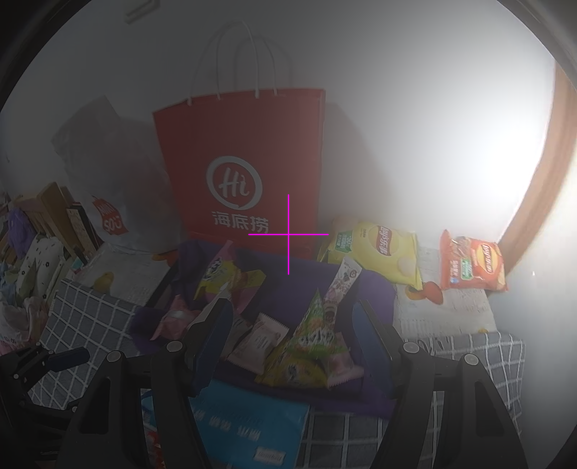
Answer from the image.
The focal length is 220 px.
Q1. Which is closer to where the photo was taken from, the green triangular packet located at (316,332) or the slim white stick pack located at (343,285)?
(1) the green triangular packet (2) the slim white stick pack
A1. (1) the green triangular packet

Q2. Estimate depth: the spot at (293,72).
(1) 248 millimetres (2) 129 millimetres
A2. (1) 248 millimetres

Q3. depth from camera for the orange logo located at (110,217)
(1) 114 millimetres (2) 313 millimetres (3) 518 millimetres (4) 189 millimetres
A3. (2) 313 millimetres

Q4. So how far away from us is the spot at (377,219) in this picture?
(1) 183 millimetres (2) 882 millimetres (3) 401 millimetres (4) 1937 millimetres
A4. (3) 401 millimetres

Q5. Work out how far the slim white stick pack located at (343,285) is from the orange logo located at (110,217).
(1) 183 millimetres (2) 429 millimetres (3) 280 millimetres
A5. (2) 429 millimetres

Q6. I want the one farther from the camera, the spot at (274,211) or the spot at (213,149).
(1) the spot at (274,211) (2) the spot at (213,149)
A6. (1) the spot at (274,211)

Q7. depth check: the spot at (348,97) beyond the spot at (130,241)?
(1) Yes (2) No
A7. (2) No

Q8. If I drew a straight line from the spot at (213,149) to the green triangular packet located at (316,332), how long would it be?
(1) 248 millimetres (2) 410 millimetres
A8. (1) 248 millimetres

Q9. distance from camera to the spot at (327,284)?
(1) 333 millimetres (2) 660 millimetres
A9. (1) 333 millimetres

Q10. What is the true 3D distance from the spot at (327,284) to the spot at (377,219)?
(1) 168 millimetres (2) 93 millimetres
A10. (1) 168 millimetres

